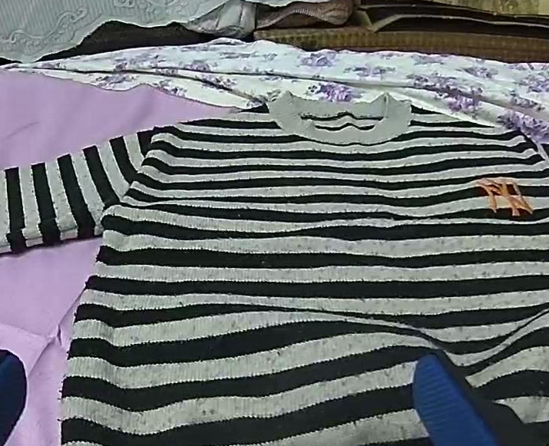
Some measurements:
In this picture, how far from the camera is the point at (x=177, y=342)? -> 265 millimetres.
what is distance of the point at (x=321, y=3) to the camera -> 743 millimetres.
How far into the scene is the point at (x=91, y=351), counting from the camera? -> 256 millimetres.
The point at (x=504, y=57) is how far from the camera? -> 776 millimetres.
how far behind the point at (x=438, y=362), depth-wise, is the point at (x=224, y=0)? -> 627 millimetres.
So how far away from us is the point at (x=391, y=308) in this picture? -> 297 millimetres.
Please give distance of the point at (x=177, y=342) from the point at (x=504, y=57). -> 806 millimetres.
